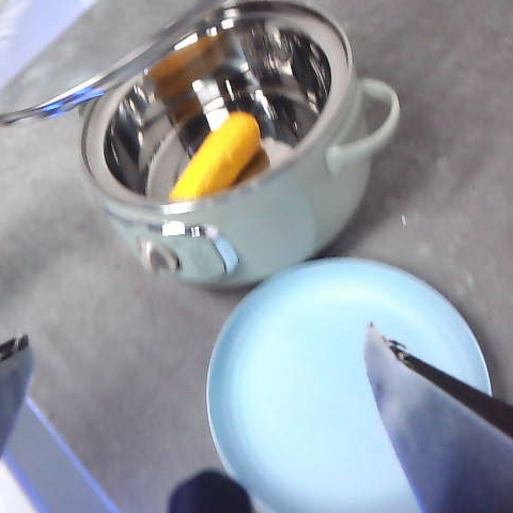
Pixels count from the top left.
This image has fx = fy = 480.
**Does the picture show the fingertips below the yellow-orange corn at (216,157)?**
Yes.

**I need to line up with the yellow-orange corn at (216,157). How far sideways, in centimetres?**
Looks like 1.3 cm right.

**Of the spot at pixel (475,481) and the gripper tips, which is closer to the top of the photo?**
The gripper tips are nearer the top of the photo than the spot at pixel (475,481).

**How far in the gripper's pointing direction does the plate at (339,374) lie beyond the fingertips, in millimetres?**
Approx. 200 mm.

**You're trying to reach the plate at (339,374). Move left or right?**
It's right for the plate at (339,374).

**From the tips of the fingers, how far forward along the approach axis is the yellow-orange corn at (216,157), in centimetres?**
The yellow-orange corn at (216,157) is 31.4 cm ahead.

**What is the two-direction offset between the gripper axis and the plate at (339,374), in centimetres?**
You'd move 10.6 cm right and 15.0 cm down.

